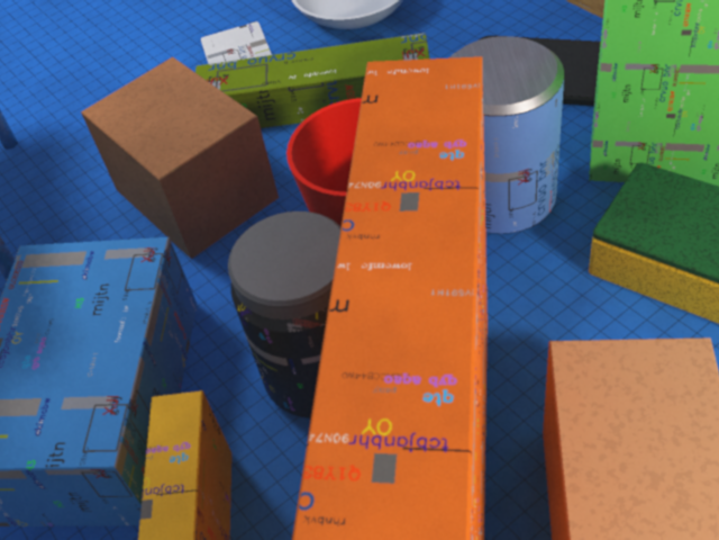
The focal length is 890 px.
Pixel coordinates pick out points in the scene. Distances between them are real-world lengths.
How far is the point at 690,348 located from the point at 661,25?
7.95 inches

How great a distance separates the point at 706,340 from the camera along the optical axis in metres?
0.423

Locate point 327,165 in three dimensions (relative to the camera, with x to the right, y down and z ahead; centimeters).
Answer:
(-2.1, -6.8, 57.8)

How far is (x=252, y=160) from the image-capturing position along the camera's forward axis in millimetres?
607

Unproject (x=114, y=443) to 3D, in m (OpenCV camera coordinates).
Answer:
(-0.125, 0.089, 0.449)

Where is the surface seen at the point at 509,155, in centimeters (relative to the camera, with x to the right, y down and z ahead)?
(9.0, -6.9, 54.1)

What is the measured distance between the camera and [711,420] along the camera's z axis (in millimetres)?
397

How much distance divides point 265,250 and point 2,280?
26.5 cm

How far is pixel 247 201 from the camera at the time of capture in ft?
2.055

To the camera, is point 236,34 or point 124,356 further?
point 236,34

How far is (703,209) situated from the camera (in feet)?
1.767

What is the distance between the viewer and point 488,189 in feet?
1.853

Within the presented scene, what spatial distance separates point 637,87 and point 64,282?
1.208 ft

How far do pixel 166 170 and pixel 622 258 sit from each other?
28.7 cm

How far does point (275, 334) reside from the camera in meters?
0.456

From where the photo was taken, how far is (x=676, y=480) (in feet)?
1.249

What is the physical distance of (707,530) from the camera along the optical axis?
1.200 ft

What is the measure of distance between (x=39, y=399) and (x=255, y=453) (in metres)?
0.125

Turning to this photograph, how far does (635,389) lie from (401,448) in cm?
17.3
